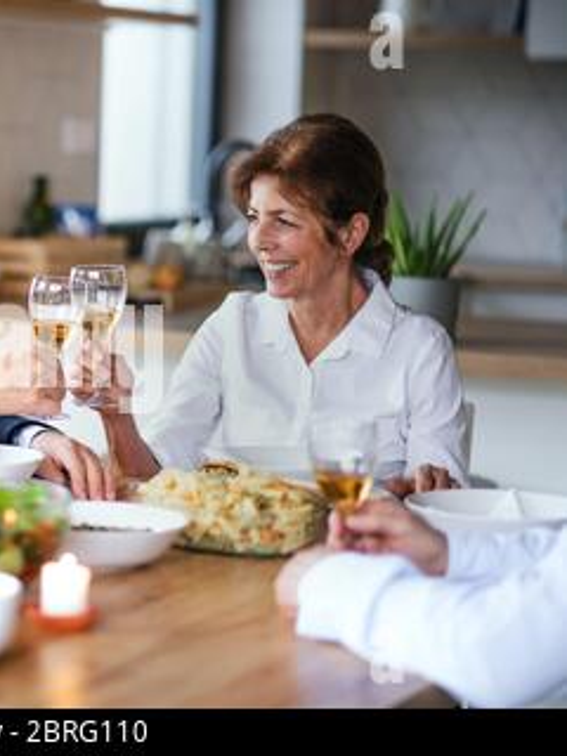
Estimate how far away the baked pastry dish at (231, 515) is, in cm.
231.1
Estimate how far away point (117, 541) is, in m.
2.199
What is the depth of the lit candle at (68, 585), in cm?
194.0
